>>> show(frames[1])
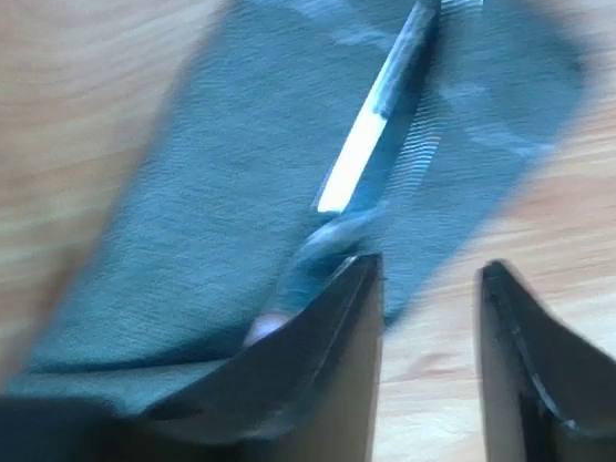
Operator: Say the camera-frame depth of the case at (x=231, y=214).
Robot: roughly 20.6 centimetres
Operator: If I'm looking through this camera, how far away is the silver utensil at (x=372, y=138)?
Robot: roughly 18.8 centimetres
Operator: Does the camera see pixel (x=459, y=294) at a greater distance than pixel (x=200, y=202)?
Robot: yes
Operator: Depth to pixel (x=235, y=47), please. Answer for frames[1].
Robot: roughly 17.0 centimetres
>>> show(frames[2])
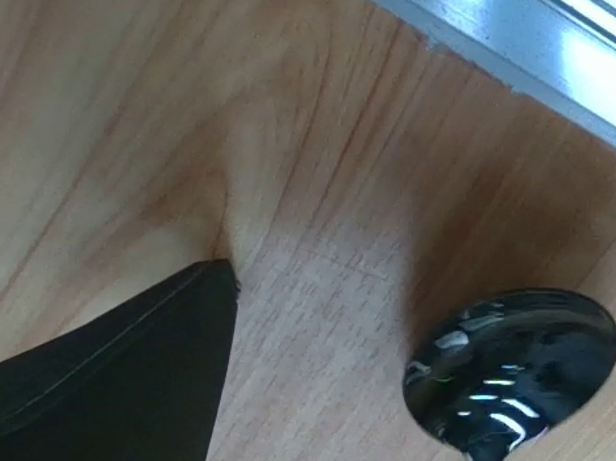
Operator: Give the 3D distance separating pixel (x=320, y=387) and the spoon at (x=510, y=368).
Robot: roughly 3.7 centimetres
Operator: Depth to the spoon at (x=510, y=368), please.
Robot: roughly 15.5 centimetres
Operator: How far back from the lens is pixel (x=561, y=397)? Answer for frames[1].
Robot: roughly 7.4 centimetres
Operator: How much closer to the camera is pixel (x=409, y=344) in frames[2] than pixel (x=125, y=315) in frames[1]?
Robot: 6.5 centimetres
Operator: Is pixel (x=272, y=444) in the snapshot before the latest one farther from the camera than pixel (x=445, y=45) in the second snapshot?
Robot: no
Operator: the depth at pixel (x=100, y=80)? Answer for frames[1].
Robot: roughly 21.3 centimetres
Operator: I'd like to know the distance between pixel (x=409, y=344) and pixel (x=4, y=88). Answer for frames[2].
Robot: roughly 8.4 centimetres
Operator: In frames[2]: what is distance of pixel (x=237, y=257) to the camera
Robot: roughly 15.7 centimetres
